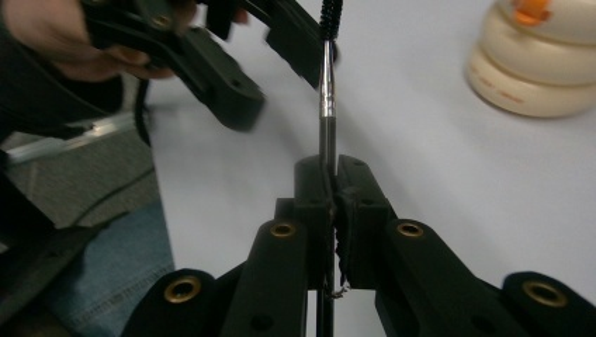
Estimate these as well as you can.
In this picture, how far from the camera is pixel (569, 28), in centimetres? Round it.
Roughly 18 centimetres from the viewpoint.
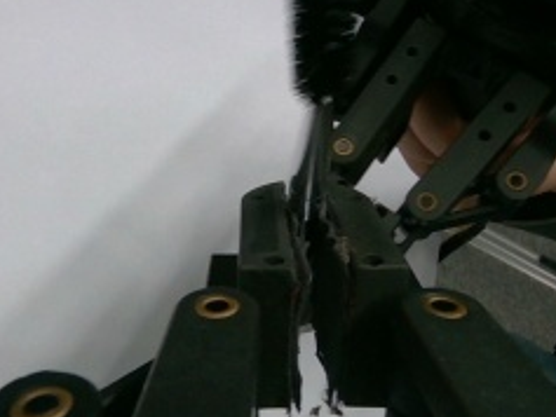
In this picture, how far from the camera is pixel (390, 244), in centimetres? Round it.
Roughly 9 centimetres from the viewpoint.
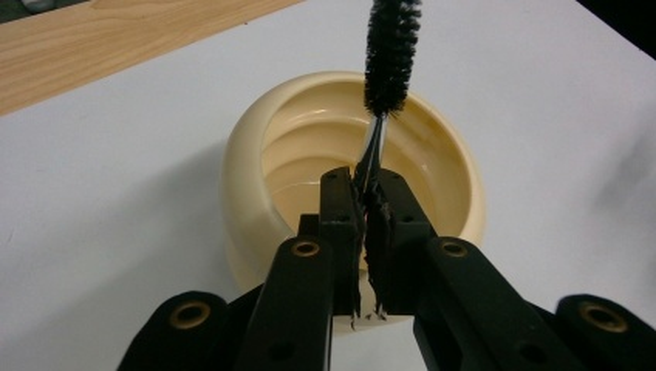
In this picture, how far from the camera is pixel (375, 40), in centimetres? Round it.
Roughly 8 centimetres from the viewpoint.
